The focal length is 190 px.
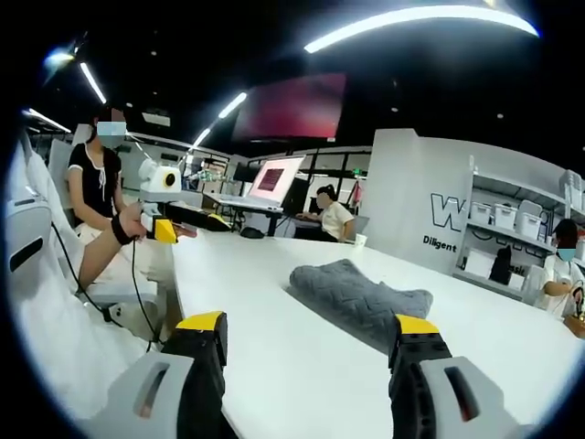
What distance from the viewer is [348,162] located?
3997mm

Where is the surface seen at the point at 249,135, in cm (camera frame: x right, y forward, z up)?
(-26.0, 84.0, 45.2)

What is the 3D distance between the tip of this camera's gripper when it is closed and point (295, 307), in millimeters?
181

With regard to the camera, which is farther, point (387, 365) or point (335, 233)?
point (335, 233)

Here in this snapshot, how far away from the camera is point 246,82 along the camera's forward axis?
238.1 cm

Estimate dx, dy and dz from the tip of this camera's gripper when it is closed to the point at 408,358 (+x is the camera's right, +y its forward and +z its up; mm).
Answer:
(35, -66, -3)

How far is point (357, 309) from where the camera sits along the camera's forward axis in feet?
0.821

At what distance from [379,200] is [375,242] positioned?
2.146ft

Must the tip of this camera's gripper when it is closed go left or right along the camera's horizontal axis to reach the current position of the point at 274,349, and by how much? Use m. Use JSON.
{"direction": "left", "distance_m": 0.043}

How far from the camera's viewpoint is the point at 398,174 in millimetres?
2617

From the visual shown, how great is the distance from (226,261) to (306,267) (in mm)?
191

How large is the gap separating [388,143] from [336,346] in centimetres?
323.6

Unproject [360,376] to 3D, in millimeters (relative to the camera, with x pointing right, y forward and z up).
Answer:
(62, 157, -159)

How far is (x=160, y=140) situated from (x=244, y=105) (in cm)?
547.6

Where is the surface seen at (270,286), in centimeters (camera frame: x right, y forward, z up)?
(-6.2, 34.8, -10.9)

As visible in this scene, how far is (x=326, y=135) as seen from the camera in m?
0.650

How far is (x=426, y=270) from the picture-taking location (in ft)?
2.932

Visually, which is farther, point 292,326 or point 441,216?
point 441,216

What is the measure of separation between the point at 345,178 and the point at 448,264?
8.881 feet

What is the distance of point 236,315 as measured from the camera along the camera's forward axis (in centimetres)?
22.9

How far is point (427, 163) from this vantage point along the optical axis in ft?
7.863

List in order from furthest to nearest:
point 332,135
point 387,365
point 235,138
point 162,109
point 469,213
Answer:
point 162,109 → point 469,213 → point 235,138 → point 332,135 → point 387,365

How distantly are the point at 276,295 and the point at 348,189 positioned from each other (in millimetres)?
3852

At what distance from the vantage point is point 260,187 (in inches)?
35.85

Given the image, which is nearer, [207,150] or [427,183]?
[427,183]

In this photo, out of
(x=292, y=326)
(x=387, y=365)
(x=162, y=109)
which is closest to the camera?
(x=387, y=365)

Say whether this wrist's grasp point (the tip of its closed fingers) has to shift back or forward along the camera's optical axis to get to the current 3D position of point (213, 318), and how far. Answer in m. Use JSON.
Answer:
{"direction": "back", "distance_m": 0.033}
